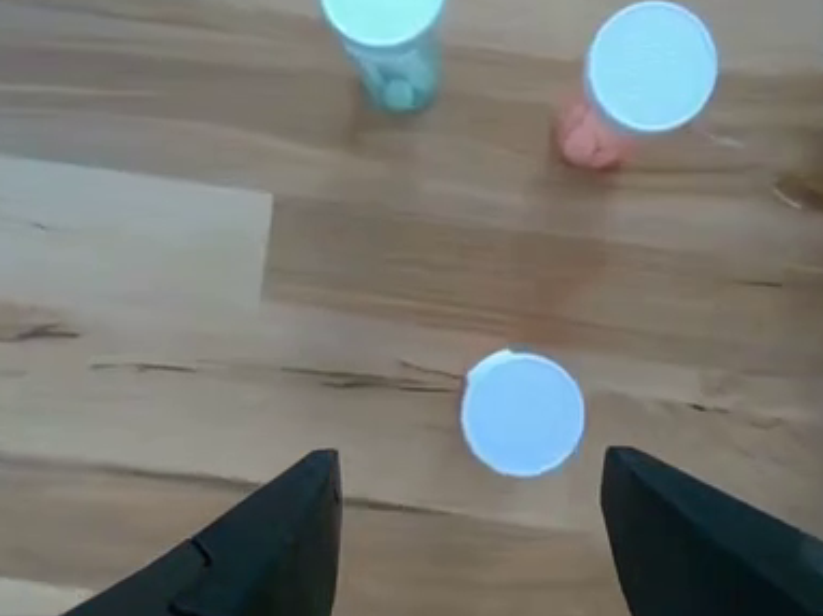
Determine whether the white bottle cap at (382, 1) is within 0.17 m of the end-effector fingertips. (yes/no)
yes
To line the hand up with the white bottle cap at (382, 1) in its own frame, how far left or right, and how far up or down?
left by 0.018 m / up by 0.074 m
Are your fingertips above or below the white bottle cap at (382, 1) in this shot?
below
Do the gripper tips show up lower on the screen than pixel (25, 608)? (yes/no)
no
